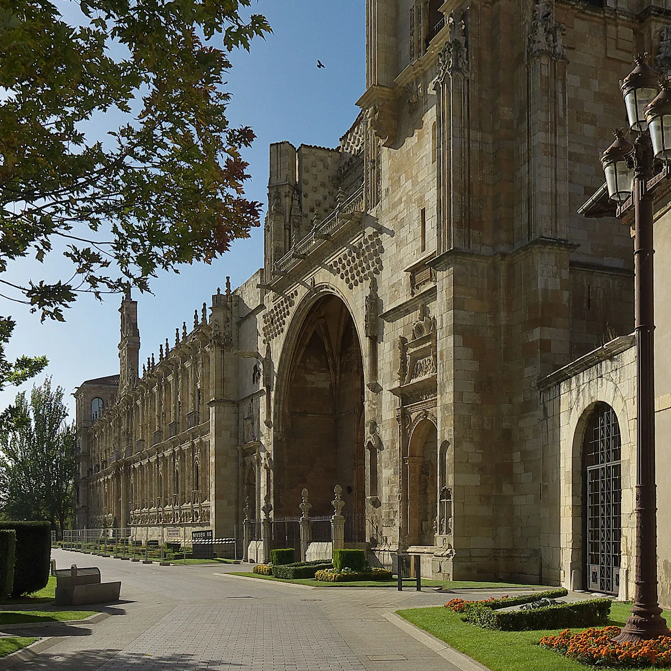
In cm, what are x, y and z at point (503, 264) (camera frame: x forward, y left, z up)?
(2559, -483, 204)

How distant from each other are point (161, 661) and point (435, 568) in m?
15.2

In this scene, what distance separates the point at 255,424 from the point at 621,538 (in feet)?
104

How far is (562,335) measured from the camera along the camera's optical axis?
79.3 feet

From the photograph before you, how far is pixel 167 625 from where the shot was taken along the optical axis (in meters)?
15.1

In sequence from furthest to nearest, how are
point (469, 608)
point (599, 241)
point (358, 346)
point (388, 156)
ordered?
1. point (358, 346)
2. point (388, 156)
3. point (599, 241)
4. point (469, 608)

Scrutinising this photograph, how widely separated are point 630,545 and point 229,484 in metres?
35.8

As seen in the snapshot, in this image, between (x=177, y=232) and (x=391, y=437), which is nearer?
(x=177, y=232)

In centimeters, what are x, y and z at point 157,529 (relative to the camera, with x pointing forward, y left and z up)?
(6453, 1306, -1423)

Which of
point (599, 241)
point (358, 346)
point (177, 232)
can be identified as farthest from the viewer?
point (358, 346)

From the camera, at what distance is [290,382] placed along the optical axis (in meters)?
44.1

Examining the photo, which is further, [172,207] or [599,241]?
[599,241]

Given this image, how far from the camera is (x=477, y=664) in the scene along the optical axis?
1005 centimetres

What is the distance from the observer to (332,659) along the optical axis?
11003mm

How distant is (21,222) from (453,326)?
16.6 m

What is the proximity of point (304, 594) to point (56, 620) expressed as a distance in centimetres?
741

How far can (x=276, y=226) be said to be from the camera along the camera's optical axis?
1795 inches

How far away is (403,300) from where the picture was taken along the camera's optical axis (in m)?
29.6

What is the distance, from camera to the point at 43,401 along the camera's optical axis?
7958cm

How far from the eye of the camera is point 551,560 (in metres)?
22.3

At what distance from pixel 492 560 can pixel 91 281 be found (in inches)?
681

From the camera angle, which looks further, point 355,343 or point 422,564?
point 355,343

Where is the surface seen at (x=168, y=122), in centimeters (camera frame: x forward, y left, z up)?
(1068, 198, 253)
